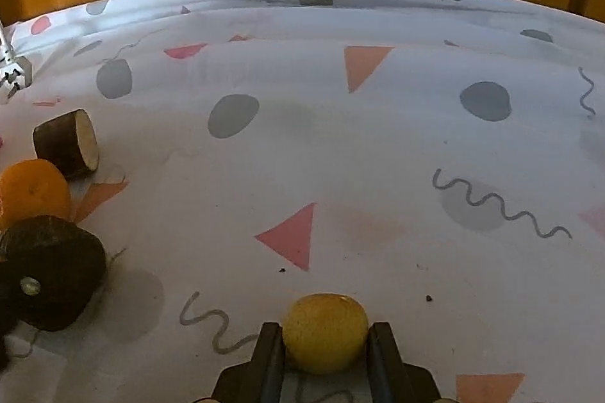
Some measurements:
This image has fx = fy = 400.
<question>If this photo were mirrored by mistake, on which side of the small yellow fruit located at x=325, y=341 would the dark fruit located at x=55, y=272 appear, left or right?
[A] left
[B] right</question>
<answer>[B]</answer>
<question>Counting pixel rows from the top of the image, which of the small yellow fruit located at x=325, y=341 or the dark fruit located at x=55, y=272 has the higher row index?
[A] the dark fruit
[B] the small yellow fruit</question>
<answer>[B]</answer>
<question>From the camera's view, does putting your hand on the right side of the dark fruit located at x=55, y=272 and pushing move the dark fruit located at x=55, y=272 toward the small yellow fruit located at x=325, y=341?
[A] yes
[B] no</question>
<answer>[B]</answer>
